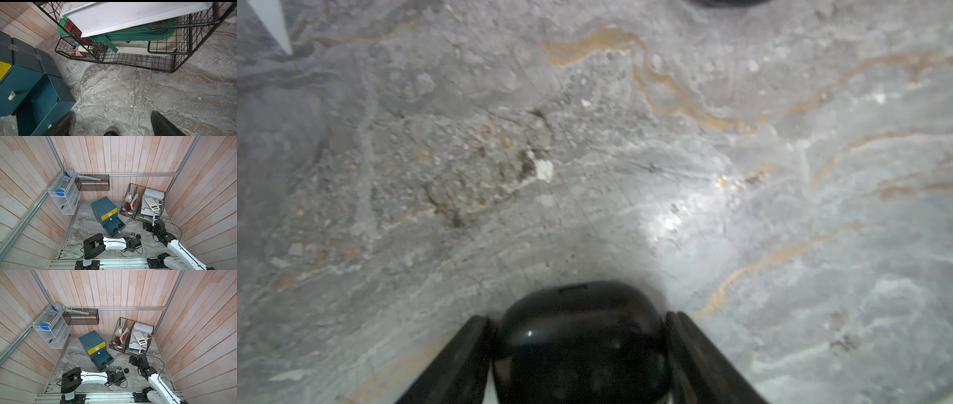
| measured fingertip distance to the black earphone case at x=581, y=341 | 1.7 cm |
